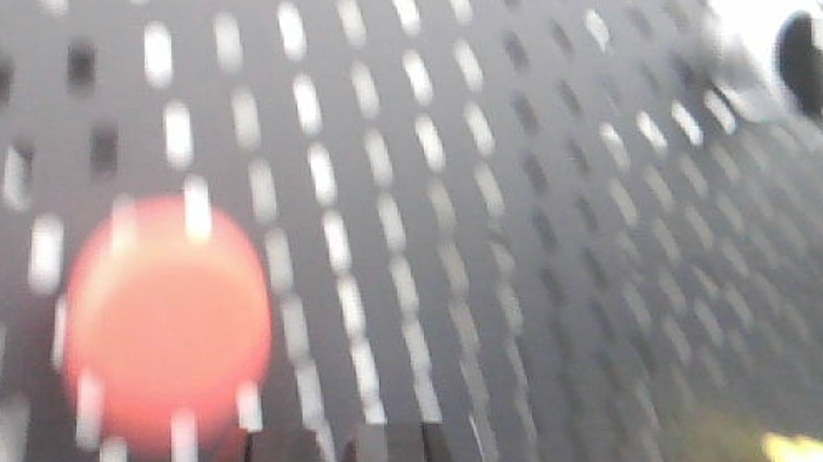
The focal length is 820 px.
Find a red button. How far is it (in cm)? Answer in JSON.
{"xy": [170, 309], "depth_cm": 14.3}
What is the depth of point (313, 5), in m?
0.186
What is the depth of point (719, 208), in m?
0.263
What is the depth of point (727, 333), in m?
0.271
